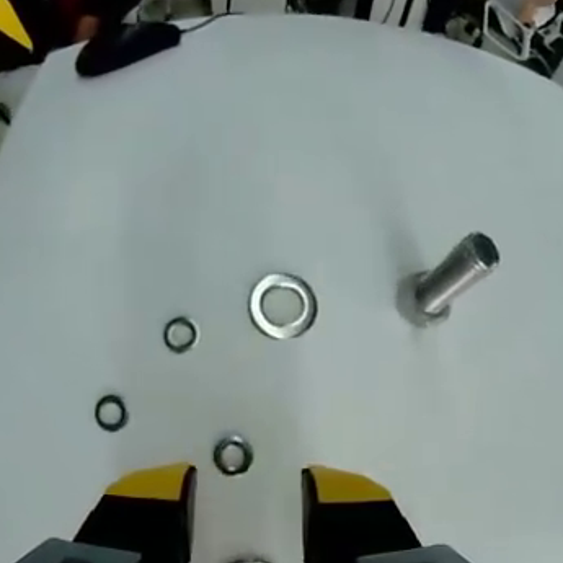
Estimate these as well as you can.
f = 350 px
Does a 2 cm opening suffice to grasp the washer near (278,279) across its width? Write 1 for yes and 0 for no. 0
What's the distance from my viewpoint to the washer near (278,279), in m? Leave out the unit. 0.184
